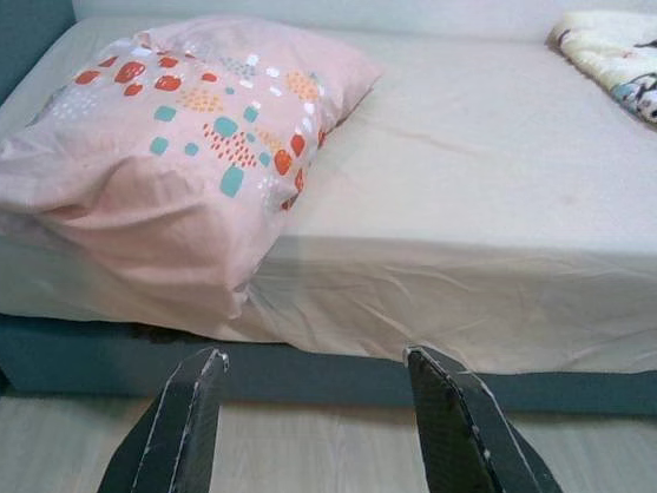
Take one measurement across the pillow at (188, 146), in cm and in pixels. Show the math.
True size ~ 33.2 cm
Edge pixels: (73, 79), (291, 206)
Apparent size = sqrt((291 - 73)**2 + (206 - 79)**2) = 252 px
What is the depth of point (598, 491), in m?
0.852
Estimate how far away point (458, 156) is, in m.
0.804
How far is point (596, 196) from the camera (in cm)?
74.3
